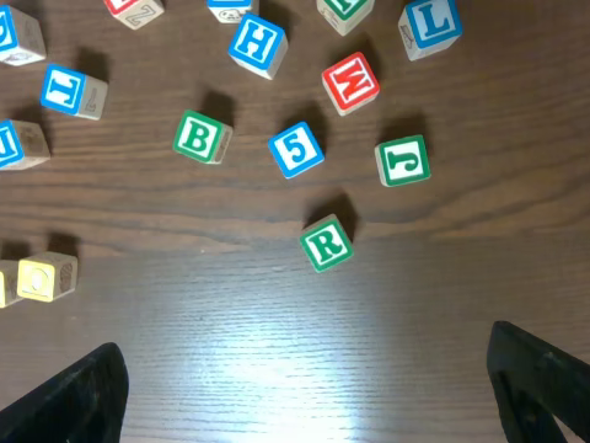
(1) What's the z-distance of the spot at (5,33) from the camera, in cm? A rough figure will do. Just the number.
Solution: 28
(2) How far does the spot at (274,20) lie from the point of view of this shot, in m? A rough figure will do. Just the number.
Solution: 0.29
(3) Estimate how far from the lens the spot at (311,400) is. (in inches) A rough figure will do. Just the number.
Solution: 13
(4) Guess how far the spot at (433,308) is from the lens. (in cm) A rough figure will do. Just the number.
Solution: 31
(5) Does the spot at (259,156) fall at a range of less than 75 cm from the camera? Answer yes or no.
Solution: yes
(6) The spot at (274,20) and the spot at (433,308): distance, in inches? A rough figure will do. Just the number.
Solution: 10
